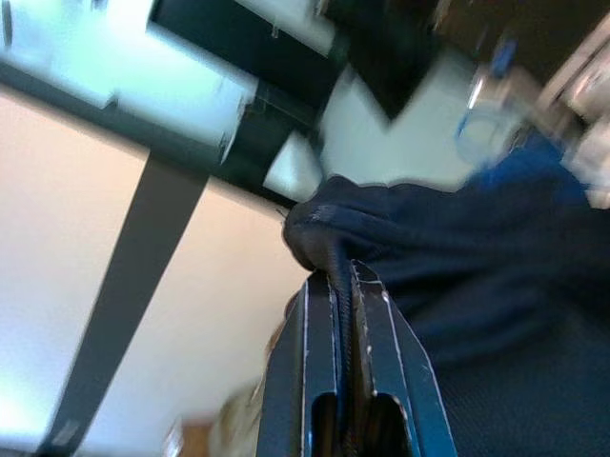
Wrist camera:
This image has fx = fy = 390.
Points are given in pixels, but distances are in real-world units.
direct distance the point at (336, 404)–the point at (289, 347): 1.4 cm
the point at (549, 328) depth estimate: 10.8 cm
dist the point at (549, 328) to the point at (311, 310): 7.4 cm
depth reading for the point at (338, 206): 11.4 cm
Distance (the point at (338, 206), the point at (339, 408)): 6.1 cm
